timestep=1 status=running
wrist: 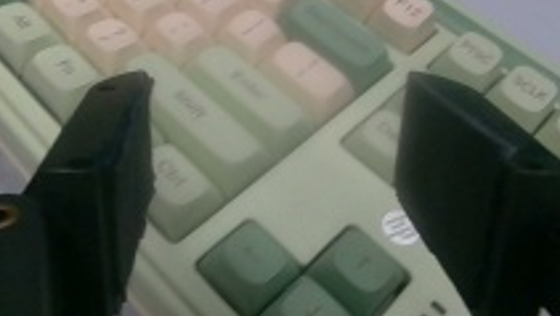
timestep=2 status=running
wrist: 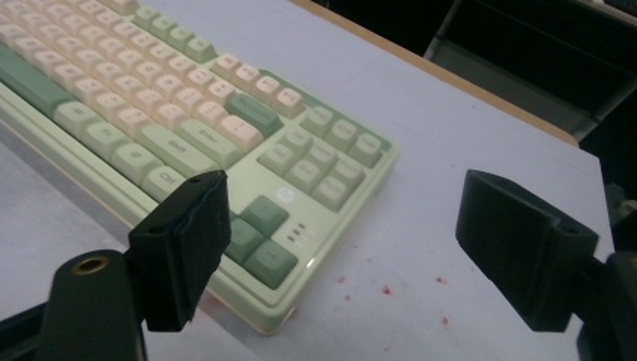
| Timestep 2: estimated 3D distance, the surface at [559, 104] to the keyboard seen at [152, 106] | 1739 mm |
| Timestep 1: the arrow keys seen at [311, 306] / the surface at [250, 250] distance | 19 mm |
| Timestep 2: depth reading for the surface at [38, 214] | 166 mm |
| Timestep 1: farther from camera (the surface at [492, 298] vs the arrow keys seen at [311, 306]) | The arrow keys seen at [311, 306] |
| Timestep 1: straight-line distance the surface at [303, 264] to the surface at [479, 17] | 123 mm |
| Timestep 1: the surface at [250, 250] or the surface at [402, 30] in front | The surface at [250, 250] |
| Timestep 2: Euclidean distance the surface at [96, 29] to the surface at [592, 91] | 1749 mm |
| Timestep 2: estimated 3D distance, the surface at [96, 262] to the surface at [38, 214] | 142 mm |
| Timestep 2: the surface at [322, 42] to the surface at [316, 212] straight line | 286 mm |
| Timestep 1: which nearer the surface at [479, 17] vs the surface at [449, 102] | The surface at [449, 102] |
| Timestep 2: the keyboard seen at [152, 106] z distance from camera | 200 mm |
